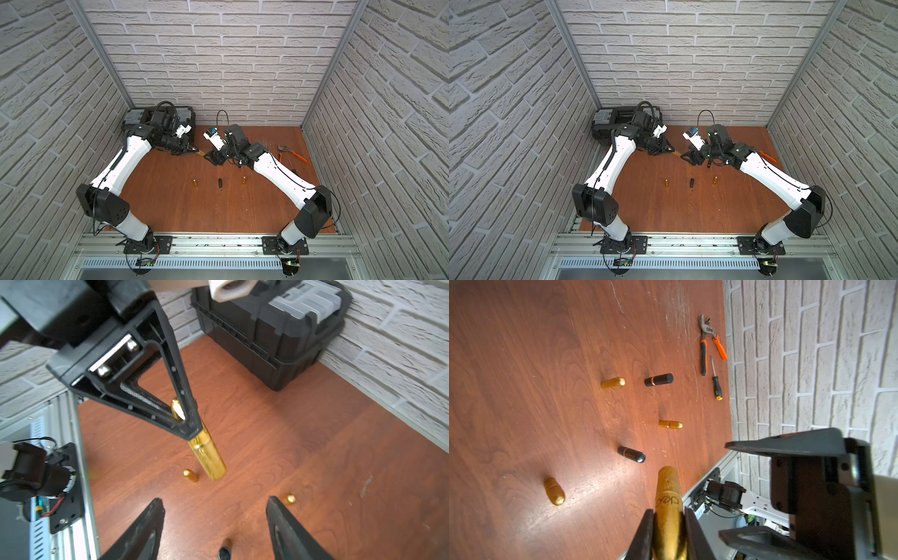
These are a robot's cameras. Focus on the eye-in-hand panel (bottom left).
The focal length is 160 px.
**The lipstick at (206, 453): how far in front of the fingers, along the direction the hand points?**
It's 4 cm.

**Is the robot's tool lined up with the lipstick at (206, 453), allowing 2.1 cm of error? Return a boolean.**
True

